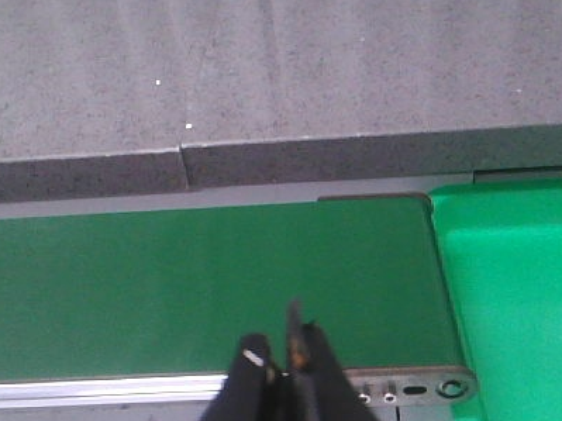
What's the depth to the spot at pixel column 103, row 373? about 39.4 centimetres
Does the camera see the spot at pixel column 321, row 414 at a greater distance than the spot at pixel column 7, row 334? nope
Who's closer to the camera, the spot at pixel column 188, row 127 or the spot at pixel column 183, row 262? the spot at pixel column 183, row 262
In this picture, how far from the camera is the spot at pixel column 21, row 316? about 43.4 centimetres
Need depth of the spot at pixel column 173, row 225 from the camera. about 48.8 centimetres
